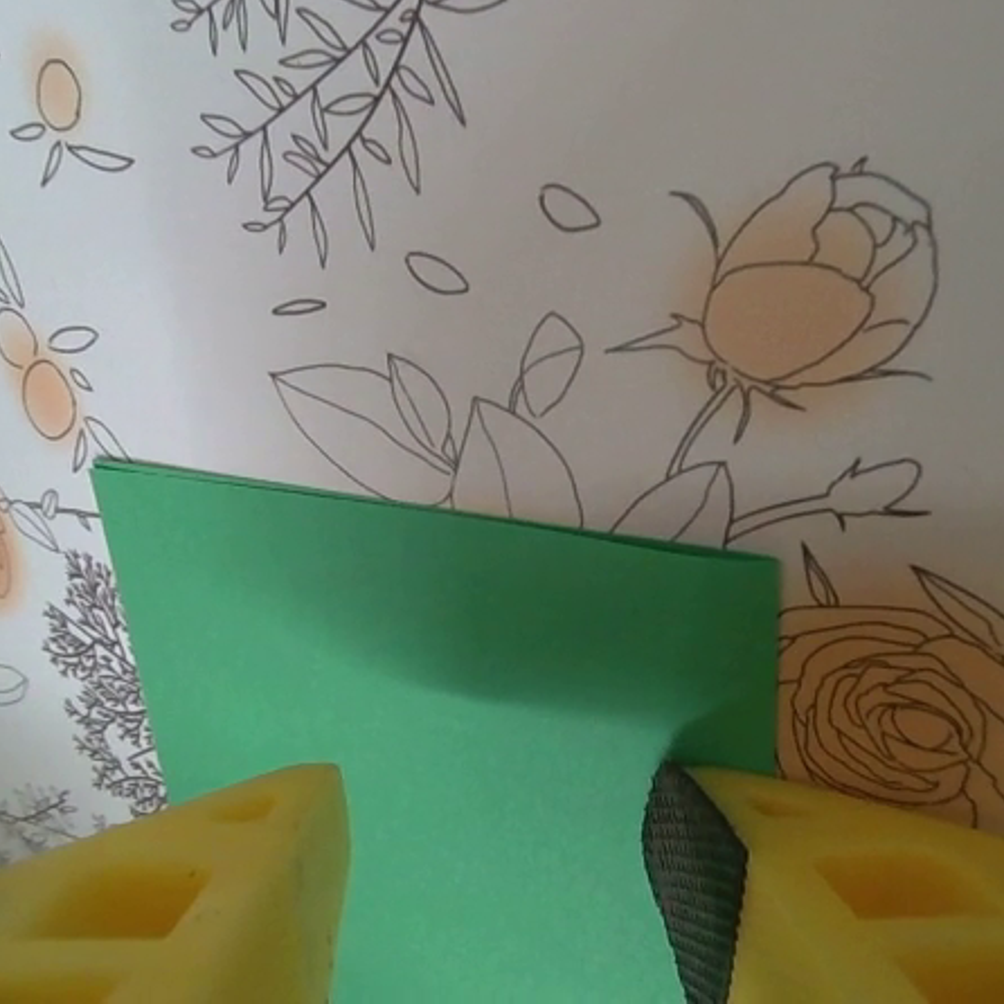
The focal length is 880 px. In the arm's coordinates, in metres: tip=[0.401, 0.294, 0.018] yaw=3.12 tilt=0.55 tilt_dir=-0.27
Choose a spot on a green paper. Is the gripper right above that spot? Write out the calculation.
Green paper: at (496, 676)
Going straight down, the gripper lands at: (542, 769)
Offset right in the picture ≈ -0.005 m
Offset up in the picture ≈ 0.010 m
Picture right, in the arm's axes = (cos(yaw), sin(yaw)) = (cos(3.12), sin(3.12)) = (-1.000, 0.022)
Picture up, in the arm's axes = (-sin(yaw), cos(yaw)) = (-0.022, -1.000)
Move = offset right × picture right + offset up × picture up = -0.005 × (-1.000, 0.022) + 0.010 × (-0.022, -1.000) = (0.005, -0.010) m
New position = tip + move = (0.401, 0.294) + (0.005, -0.010) = (0.406, 0.284) m
Length of the move = √(0.005² + (-0.010)²) = 0.011 m
Lined up (within 0.02 m)? 0.011 < 0.02, so yes
